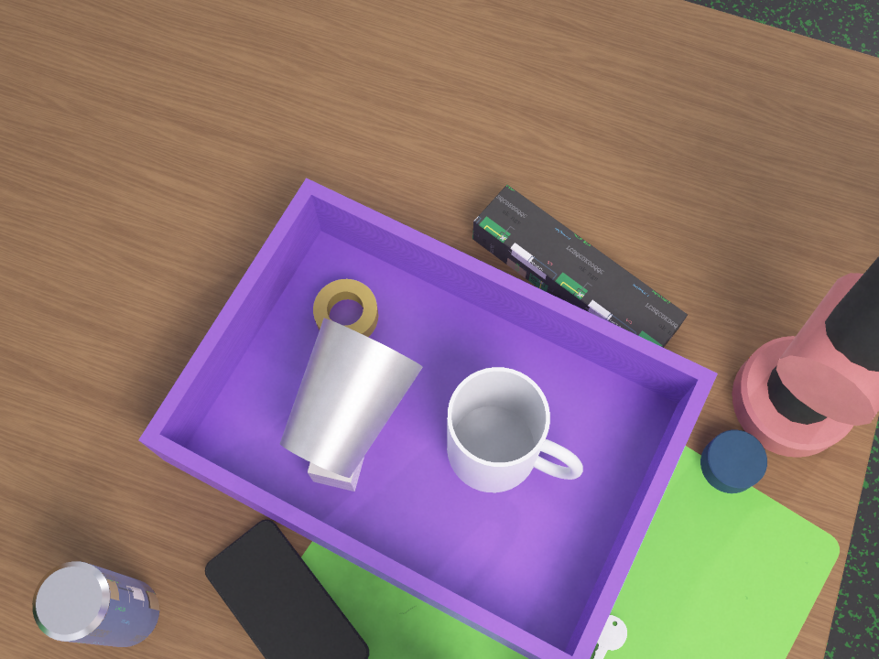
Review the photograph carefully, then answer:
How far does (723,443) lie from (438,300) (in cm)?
27.5

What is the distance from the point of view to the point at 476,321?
87.5 centimetres

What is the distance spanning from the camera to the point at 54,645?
0.787 meters

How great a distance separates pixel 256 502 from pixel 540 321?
0.280 metres

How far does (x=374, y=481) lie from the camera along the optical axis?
0.827 m

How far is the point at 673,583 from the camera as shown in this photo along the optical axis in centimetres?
80.1

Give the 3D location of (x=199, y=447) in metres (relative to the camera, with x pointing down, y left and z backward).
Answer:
(0.101, 0.205, -0.838)

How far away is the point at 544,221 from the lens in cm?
86.9

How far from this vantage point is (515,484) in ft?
2.668

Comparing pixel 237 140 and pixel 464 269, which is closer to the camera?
pixel 464 269

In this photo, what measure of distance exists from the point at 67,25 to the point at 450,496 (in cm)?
61.2

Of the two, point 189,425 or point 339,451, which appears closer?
point 339,451

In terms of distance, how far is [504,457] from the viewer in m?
0.830

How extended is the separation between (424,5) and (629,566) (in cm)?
59.1

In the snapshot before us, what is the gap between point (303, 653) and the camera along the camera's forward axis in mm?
776

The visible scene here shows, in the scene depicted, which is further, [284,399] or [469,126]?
[469,126]

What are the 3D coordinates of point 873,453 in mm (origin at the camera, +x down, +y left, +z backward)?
(201, -703, -1588)
